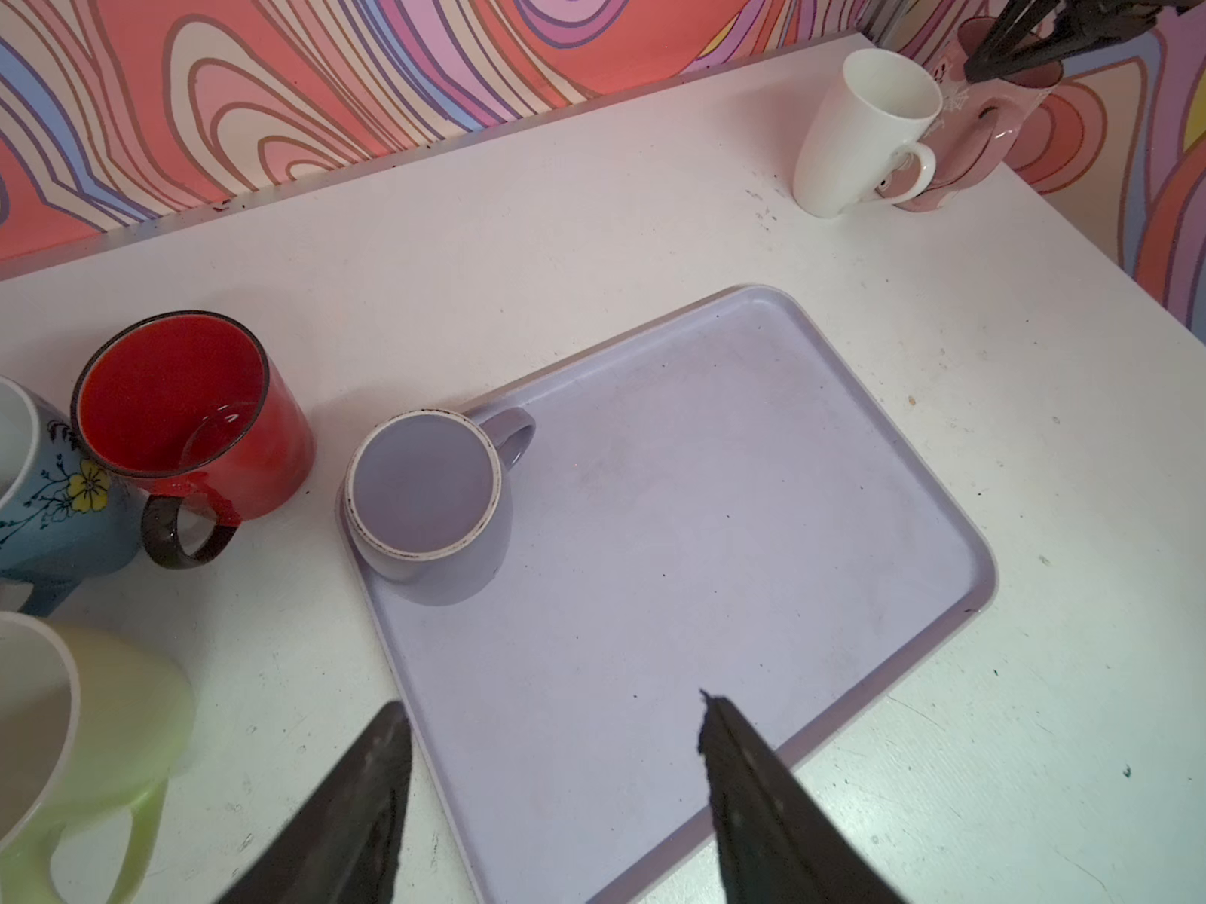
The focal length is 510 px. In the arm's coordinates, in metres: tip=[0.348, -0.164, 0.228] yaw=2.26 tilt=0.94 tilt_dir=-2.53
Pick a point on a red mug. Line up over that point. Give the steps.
Red mug: pixel (188, 419)
Going straight down, the gripper lands at: (511, 726)
Error right in the picture ≈ -0.205 m
Error up in the picture ≈ 0.160 m
Picture right, in the arm's axes = (cos(yaw), sin(yaw)) = (cos(2.26), sin(2.26)) = (-0.636, 0.772)
Picture up, in the arm's axes = (-sin(yaw), cos(yaw)) = (-0.772, -0.636)
Move = error right × picture right + error up × picture up = -0.205 × (-0.636, 0.772) + 0.160 × (-0.772, -0.636) = (0.007, -0.260) m
Goal = tip + move = (0.348, -0.164) + (0.007, -0.260) = (0.355, -0.424) m
Distance to move = √(0.007² + (-0.260)²) = 0.260 m
Lined up to begin with (within 0.02 m)? 0.260 ≥ 0.02, so no
